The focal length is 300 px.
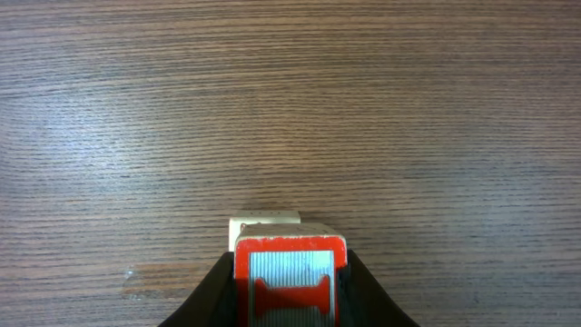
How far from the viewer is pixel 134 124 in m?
0.156

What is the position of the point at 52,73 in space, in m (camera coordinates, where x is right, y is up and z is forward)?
(-0.128, 0.048, 0.155)

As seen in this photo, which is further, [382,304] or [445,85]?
[445,85]

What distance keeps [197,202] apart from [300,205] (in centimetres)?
5.4

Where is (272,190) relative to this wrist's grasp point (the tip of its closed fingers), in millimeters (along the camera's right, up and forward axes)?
(-10, 20, 61)

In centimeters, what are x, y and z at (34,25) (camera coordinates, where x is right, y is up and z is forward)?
(-13.8, 7.4, 15.6)

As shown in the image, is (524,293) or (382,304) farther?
(524,293)

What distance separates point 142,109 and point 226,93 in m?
0.046

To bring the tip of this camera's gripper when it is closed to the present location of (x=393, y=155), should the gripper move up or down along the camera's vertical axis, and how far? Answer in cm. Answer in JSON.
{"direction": "up", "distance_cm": 3.8}

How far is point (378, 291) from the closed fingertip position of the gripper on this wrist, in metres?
0.035

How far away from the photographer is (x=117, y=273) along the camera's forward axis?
151 millimetres

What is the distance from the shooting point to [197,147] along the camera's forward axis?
0.512 ft

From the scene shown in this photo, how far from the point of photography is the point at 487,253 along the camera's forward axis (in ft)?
0.522

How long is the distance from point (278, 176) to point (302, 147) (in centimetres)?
2.0

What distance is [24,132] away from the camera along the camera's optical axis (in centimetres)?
15.3

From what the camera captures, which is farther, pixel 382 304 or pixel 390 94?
pixel 390 94

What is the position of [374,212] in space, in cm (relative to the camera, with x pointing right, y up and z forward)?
(4.4, -2.6, 15.8)

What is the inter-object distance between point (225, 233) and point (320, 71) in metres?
0.101

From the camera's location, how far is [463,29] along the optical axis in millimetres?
165

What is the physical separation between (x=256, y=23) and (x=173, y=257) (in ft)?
0.436

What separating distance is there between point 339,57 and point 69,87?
0.146m

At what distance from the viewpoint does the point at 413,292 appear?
0.156 metres

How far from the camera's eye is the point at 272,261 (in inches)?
3.05

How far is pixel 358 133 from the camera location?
0.160 meters

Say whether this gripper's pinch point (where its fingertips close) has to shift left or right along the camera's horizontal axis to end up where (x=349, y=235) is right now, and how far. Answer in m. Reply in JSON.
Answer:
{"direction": "right", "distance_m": 0.031}
